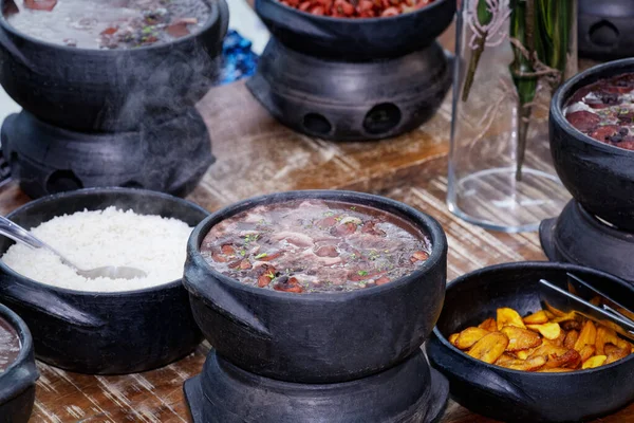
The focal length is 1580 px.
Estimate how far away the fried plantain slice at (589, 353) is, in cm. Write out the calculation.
Endpoints: (580, 359), (605, 355)
Physical span ≈ 4.5 cm
Span in pixels = √((605 - 580)² + (359 - 355)²) = 25 px
Distance from the camera = focal length × physical span / span in pixels = 1580 × 4.5 / 25 = 284.4 cm
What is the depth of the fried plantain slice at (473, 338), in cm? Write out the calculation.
Endpoints: (456, 346), (480, 328)
Physical span ≈ 5.5 cm
Span in pixels = √((480 - 456)² + (346 - 328)²) = 30 px
Distance from the camera = focal length × physical span / span in pixels = 1580 × 5.5 / 30 = 289.7 cm
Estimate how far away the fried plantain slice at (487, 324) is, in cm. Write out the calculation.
Endpoints: (477, 326), (497, 326)
Physical span ≈ 3.6 cm
Span in pixels = 497 - 477 = 20 px
Distance from the camera = focal length × physical span / span in pixels = 1580 × 3.6 / 20 = 284.4 cm
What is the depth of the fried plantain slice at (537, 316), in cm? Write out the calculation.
Endpoints: (524, 322), (546, 315)
Physical span ≈ 4.4 cm
Span in pixels = √((546 - 524)² + (322 - 315)²) = 23 px
Distance from the camera = focal length × physical span / span in pixels = 1580 × 4.4 / 23 = 302.3 cm
